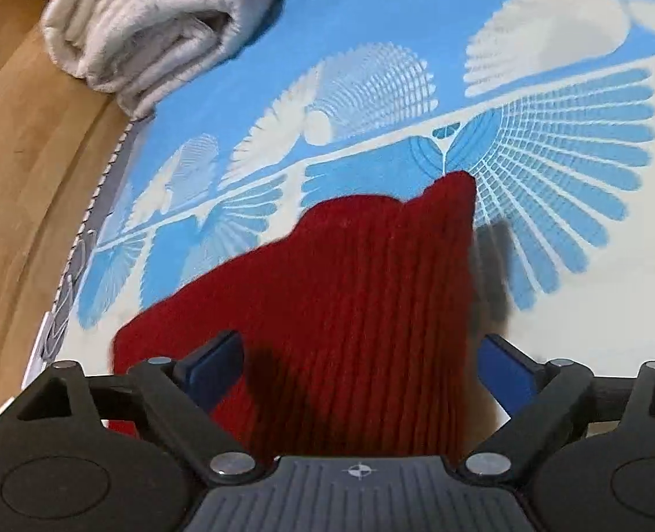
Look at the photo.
The spot at pixel <77, 142> sits 93.9 centimeters from the camera.
The estimated depth of the spot at pixel <109, 97> from the camera is 101.0 centimeters.
Measured point to point, the spot at pixel <150, 262> and the spot at pixel <109, 97> are 72.2 centimeters apart.
From where the picture was taken, the spot at pixel <302, 207> is about 37.3 centimeters away.
Seen from the camera, the spot at pixel <308, 507> lies at a depth of 5.2 centimeters.
The distance from the camera to the spot at pixel <371, 256> is 16.7 centimeters.
The depth gap between the spot at pixel <382, 433> and the farther spot at pixel <150, 262> is 42.2 centimeters.
